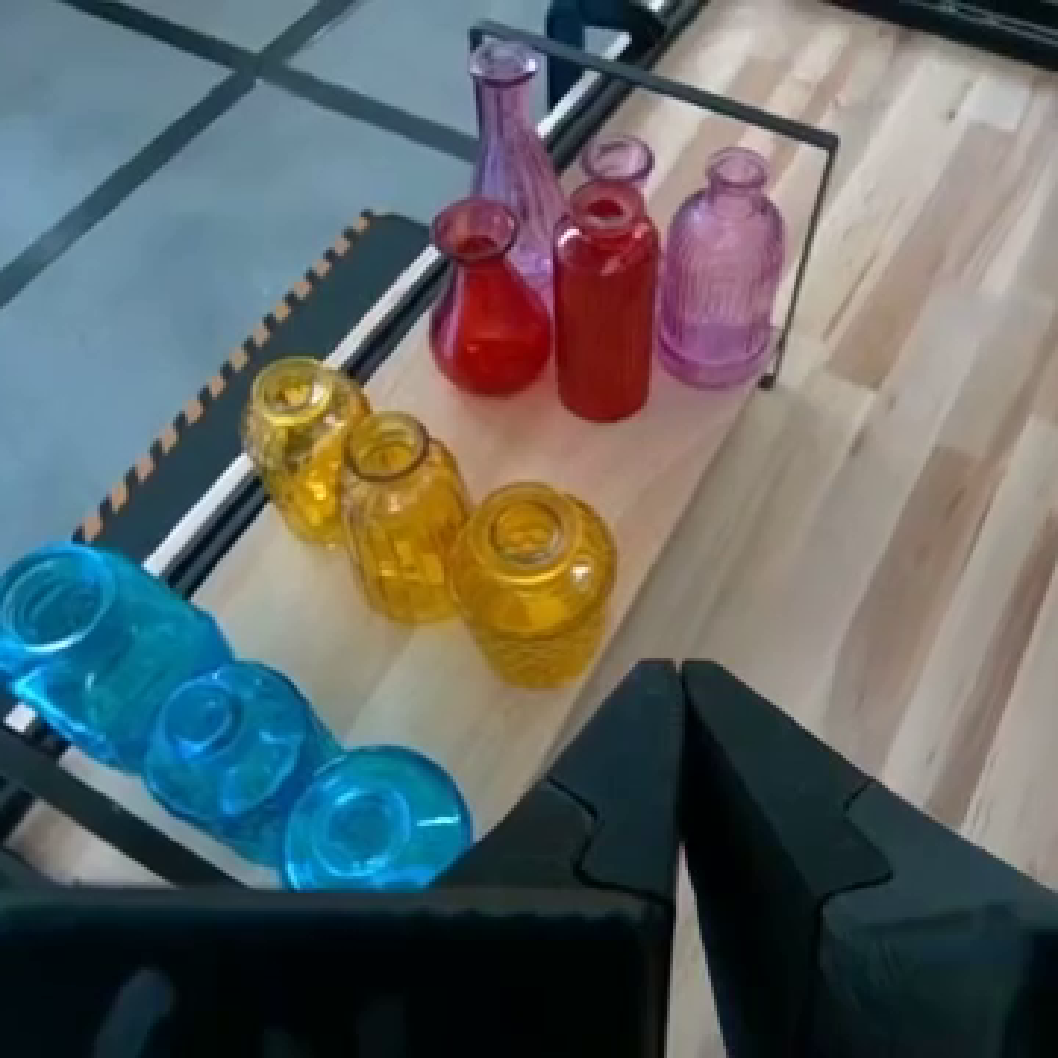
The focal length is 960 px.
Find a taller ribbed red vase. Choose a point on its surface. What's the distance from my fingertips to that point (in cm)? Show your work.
Where the fingertips would meet: at (687, 703), depth ≈ 11.0 cm
Taller ribbed red vase: at (603, 239), depth ≈ 43.6 cm
Ahead = object depth - fingertip depth = 43.6 - 11.0 = 32.6 cm
Right of the fingertips ≈ -0.8 cm
Down from the fingertips ≈ -15.5 cm
Distance = √(ahead² + right² + down²) = √(32.6² + (-0.8)² + (-15.5)²) = 36.1 cm
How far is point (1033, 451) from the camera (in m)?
0.573
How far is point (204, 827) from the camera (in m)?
0.346
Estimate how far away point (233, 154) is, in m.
1.979
